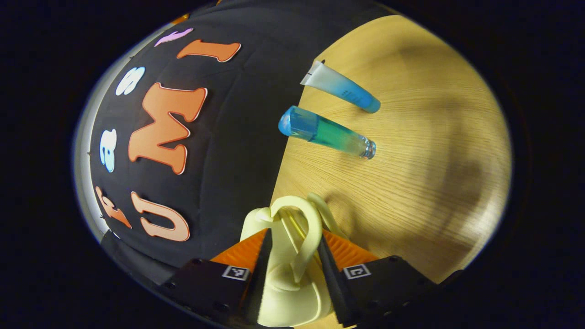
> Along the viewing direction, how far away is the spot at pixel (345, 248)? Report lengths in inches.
3.6 inches
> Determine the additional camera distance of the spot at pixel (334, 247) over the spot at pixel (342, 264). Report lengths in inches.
0.9 inches
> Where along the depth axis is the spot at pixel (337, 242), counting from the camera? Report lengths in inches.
4.0 inches
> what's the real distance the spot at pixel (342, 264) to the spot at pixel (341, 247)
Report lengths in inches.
0.9 inches
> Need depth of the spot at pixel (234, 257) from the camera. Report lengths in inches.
3.2 inches
